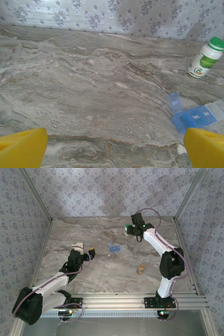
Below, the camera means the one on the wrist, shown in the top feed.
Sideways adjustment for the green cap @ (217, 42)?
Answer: 0.252m to the right.
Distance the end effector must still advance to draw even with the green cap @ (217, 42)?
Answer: 0.281m.
